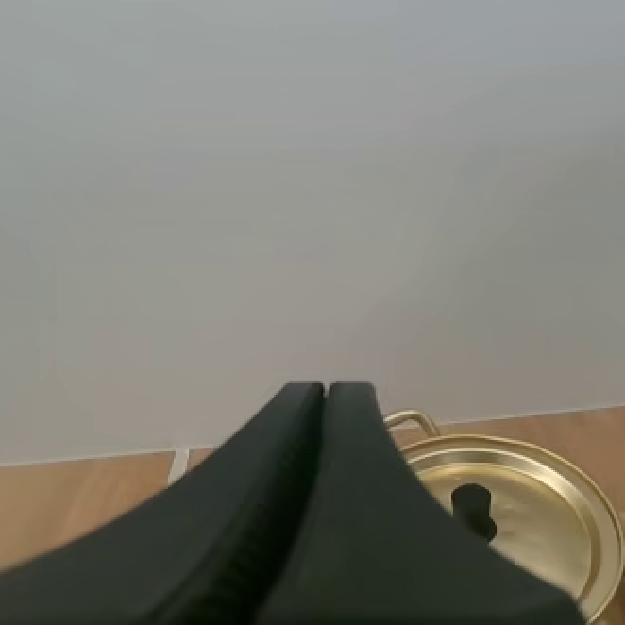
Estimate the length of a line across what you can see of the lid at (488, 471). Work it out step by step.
Actual size ≈ 16.9 cm
Endpoints: (411, 412), (621, 573)
Size in pixels = sqrt((621 - 411)^2 + (573 - 412)^2) = 265 px
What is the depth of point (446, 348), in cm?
60.4
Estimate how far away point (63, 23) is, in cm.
48.0
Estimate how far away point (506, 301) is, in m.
0.593
